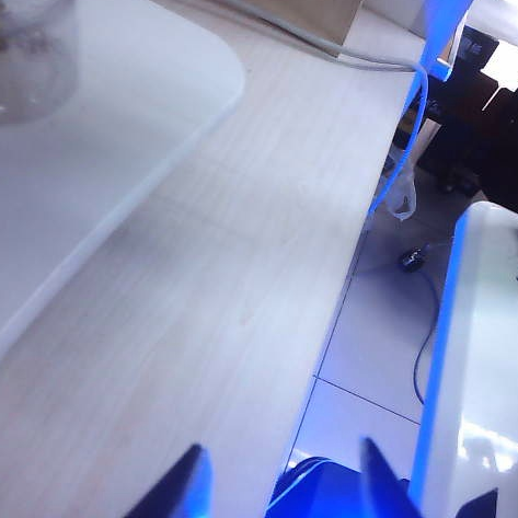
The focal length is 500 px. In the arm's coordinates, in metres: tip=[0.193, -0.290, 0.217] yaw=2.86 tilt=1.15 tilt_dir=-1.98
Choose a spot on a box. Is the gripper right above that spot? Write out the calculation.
Box: at (21, 53)
Where the gripper would land: below the image
Error right in the image ≈ -0.158 m
Error up in the image ≈ 0.253 m
Image right, in the arm's axes = (cos(yaw), sin(yaw)) = (cos(2.86), sin(2.86)) = (-0.961, 0.278)
Image up, in the arm's axes = (-sin(yaw), cos(yaw)) = (-0.278, -0.961)
Move = error right · image right + error up · image up = -0.158 · (-0.961, 0.278) + 0.253 · (-0.278, -0.961) = (0.082, -0.287) m
Goal = tip + move = (0.193, -0.290) + (0.082, -0.287) = (0.275, -0.577) m
Length of the move = √(0.082² + (-0.287)²) = 0.298 m
Lined up (within 0.02 m)? 0.298 ≥ 0.02, so no
